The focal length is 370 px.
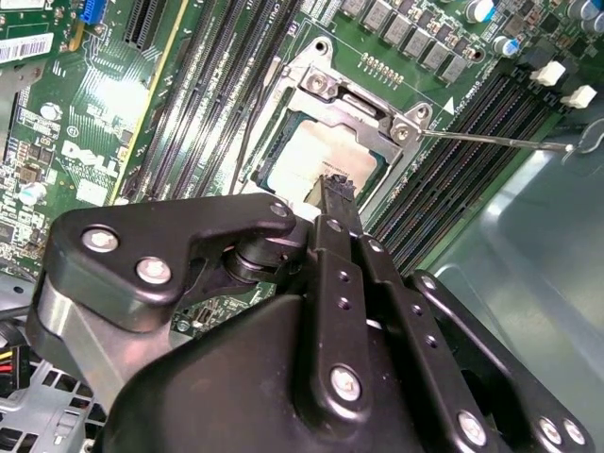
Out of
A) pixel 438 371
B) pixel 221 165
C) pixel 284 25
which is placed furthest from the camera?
pixel 221 165

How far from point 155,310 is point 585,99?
18.5 cm

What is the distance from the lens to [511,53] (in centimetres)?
15.5

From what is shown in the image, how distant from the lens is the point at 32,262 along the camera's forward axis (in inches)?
8.22

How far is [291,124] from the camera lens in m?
0.171

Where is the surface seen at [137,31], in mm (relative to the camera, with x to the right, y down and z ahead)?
(-64, -75, 144)

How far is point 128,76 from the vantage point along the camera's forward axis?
0.161 meters

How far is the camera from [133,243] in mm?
74

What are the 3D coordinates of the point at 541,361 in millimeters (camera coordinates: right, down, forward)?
(93, 53, 143)

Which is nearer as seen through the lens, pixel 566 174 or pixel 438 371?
pixel 438 371

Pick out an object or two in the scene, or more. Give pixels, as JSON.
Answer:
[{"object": "thin wire locking lever", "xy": [501, 141]}]

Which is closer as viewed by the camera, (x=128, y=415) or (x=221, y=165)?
(x=128, y=415)

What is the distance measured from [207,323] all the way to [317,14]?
0.183 meters

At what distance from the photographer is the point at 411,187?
0.192 metres

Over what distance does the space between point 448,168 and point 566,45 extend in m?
0.070

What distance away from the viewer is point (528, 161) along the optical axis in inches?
7.52

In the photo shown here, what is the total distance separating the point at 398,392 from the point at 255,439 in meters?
0.035

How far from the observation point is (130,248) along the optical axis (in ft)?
0.238
